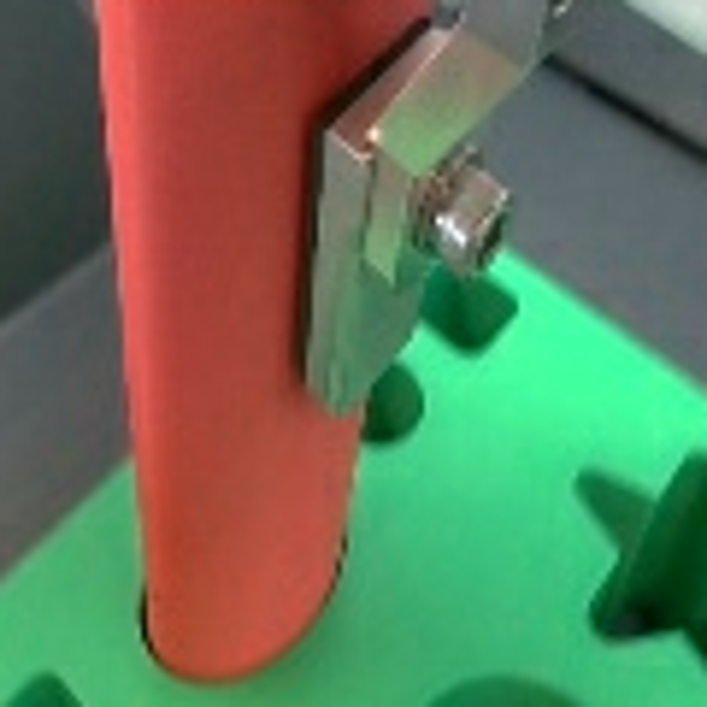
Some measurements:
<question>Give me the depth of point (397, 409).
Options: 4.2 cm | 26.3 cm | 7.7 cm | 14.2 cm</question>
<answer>26.3 cm</answer>
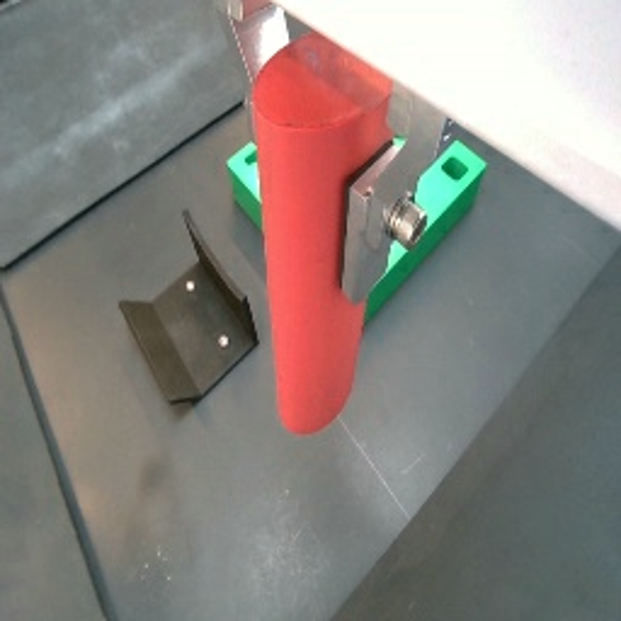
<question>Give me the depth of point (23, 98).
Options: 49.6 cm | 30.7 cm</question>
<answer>49.6 cm</answer>
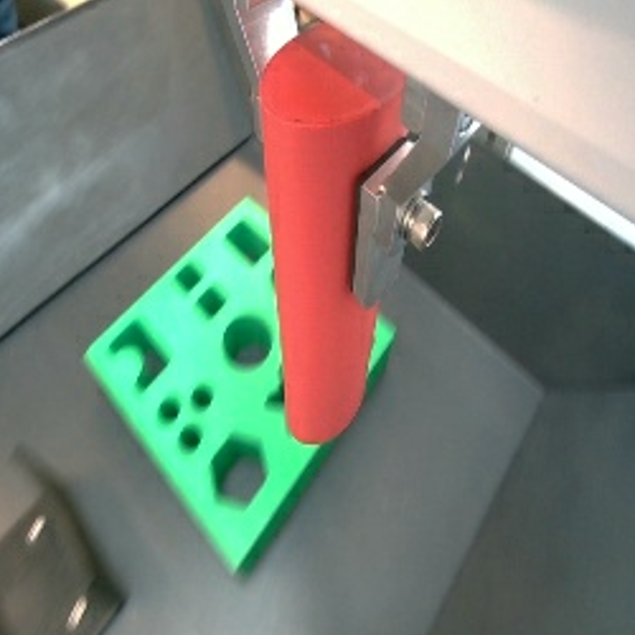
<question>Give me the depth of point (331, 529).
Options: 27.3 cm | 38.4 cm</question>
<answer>38.4 cm</answer>
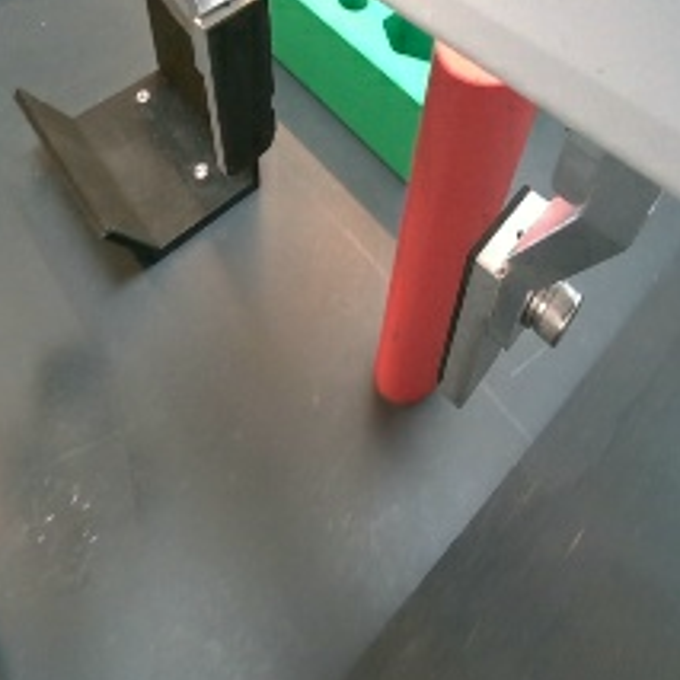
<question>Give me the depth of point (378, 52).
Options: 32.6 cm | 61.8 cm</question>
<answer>32.6 cm</answer>
